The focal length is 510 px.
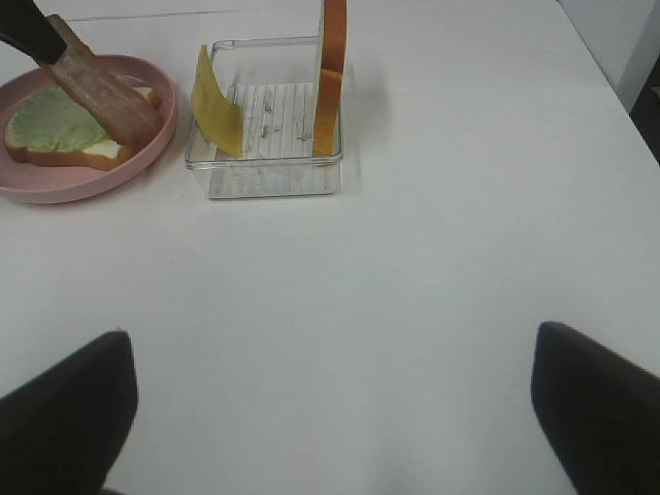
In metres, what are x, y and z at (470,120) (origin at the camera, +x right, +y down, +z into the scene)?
(0.139, -0.108, 0.511)

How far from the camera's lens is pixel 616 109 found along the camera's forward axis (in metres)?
0.506

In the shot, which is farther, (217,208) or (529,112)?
(529,112)

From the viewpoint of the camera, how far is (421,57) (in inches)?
23.04

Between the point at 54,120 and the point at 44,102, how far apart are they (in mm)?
33

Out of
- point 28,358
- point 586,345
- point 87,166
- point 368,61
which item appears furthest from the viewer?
point 368,61

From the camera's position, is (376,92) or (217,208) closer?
(217,208)

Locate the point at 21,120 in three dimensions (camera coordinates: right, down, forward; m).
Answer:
(-0.301, -0.107, 0.508)

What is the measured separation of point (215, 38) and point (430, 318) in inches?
17.88

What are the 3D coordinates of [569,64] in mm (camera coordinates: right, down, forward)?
(256, -177, 557)

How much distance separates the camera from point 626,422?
0.088 metres

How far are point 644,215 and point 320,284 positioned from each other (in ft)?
0.882

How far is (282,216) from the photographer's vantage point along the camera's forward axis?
0.448 meters

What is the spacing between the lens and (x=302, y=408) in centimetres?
33.8

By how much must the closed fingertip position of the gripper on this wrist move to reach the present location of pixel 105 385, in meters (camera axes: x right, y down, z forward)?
(-0.045, 0.000, -0.016)

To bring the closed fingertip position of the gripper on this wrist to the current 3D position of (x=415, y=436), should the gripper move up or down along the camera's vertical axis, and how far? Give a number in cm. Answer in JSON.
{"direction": "down", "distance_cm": 9.7}

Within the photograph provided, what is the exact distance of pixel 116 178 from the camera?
1.516 feet

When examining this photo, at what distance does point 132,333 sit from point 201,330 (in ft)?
0.168

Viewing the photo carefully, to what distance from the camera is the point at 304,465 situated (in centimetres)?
31.6

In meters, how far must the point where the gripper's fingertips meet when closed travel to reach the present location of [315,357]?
0.247

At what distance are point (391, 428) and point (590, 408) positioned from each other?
24.6 centimetres

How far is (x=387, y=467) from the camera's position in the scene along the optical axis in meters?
0.312

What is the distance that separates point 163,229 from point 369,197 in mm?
181

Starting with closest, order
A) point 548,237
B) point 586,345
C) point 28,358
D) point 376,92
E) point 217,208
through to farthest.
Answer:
point 586,345
point 28,358
point 548,237
point 217,208
point 376,92

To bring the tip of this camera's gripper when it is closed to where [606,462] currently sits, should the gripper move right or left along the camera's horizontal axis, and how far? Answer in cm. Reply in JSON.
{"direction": "right", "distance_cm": 5.0}

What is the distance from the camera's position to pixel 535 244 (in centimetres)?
41.0

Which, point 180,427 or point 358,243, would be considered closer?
point 180,427
